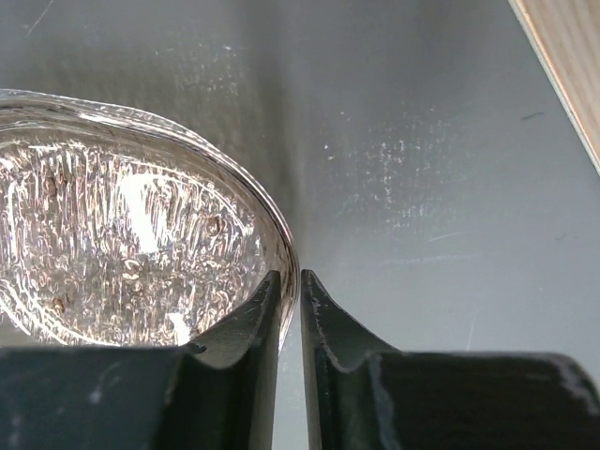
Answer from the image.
Is point (66, 129) less than 7.6 centimetres away from where the picture was taken?
(a) Yes
(b) No
(b)

Is point (56, 115) less than 22 centimetres away from where the picture was taken?
(a) No
(b) Yes
(b)

Is point (116, 98) less than 8 centimetres away from where the picture was taken?
(a) No
(b) Yes
(a)

Is point (317, 131) less than 20 centimetres away from where the picture was taken?
(a) No
(b) Yes
(b)

Is point (187, 122) less than 30 centimetres away from where the picture was taken?
(a) No
(b) Yes
(b)

Is point (232, 74) less than 28 centimetres away from where the picture was taken?
(a) Yes
(b) No
(a)

